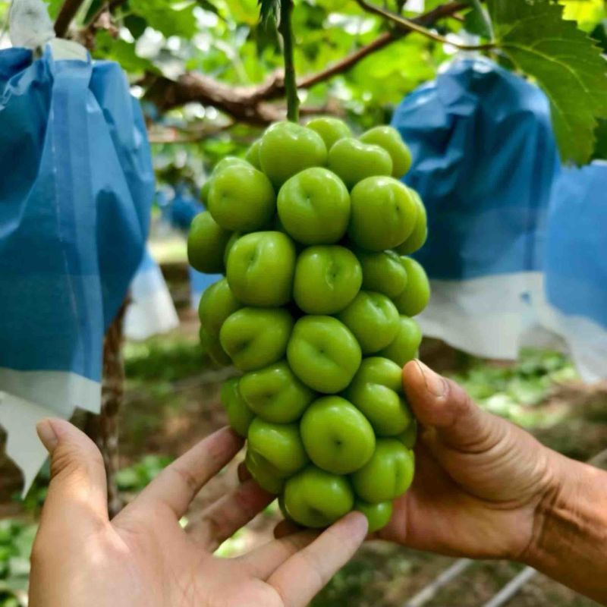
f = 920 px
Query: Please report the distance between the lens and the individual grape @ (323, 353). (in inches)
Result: approximately 18.1 inches
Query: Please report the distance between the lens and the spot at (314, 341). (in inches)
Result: approximately 18.1 inches
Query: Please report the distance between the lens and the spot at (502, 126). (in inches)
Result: approximately 24.5 inches
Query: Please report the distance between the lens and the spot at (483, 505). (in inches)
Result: approximately 23.4 inches
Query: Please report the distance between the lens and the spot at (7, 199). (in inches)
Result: approximately 20.0 inches
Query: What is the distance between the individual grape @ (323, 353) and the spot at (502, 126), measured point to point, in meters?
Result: approximately 0.251 meters
